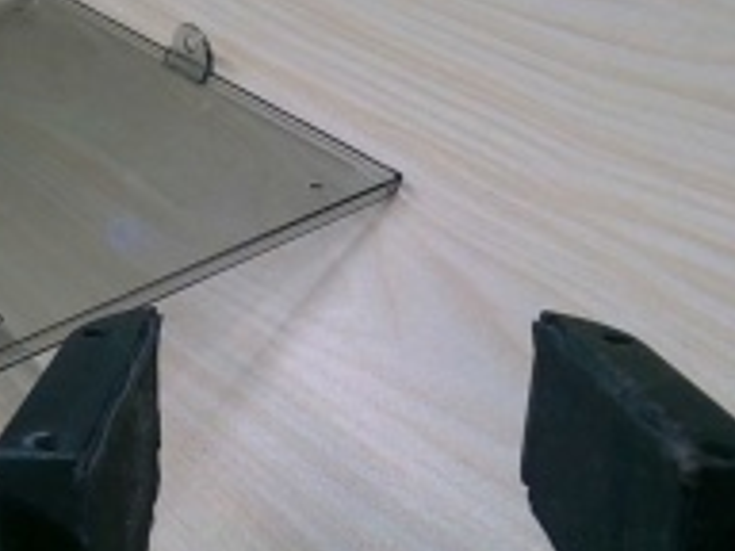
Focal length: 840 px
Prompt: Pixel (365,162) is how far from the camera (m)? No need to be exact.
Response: About 0.23 m

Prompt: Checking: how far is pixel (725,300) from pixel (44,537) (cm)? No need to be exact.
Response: About 16 cm

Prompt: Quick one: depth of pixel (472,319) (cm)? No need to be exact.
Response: About 19 cm

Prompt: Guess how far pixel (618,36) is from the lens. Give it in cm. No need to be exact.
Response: About 26 cm

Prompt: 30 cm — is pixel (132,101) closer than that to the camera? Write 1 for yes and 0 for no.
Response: 1

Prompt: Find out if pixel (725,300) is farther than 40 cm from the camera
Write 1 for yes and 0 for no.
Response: 0

